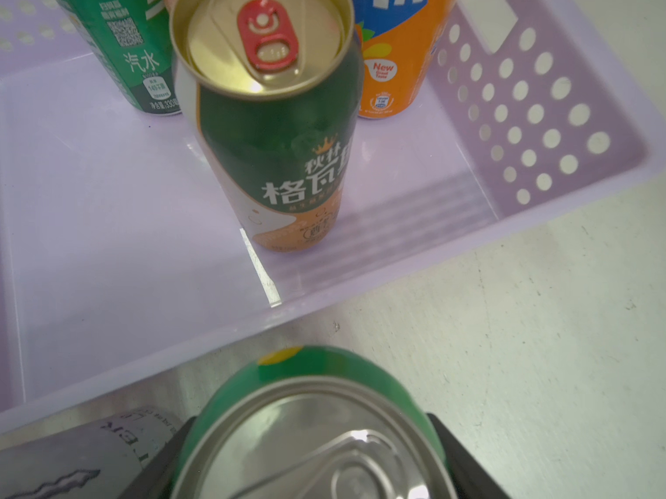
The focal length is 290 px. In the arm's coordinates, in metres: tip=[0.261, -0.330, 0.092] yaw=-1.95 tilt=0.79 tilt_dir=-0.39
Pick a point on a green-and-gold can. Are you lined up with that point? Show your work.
Green-and-gold can: pixel (275, 156)
Going straight down, the gripper lands at: (298, 396)
Error right in the image ≈ -0.007 m
Error up in the image ≈ 0.076 m
Image right, in the arm's axes = (cos(yaw), sin(yaw)) = (cos(-1.95), sin(-1.95)) = (-0.370, -0.929)
Image up, in the arm's axes = (-sin(yaw), cos(yaw)) = (0.929, -0.370)
Move = error right * image right + error up * image up = -0.007 * (-0.370, -0.929) + 0.076 * (0.929, -0.370) = (0.073, -0.022) m
Target = tip + move = (0.261, -0.330) + (0.073, -0.022) = (0.334, -0.352) m
Distance to move = sqrt(0.073^2 + (-0.022)^2) = 0.076 m
Lined up (within 0.02 m)? 0.076 >= 0.02, so no
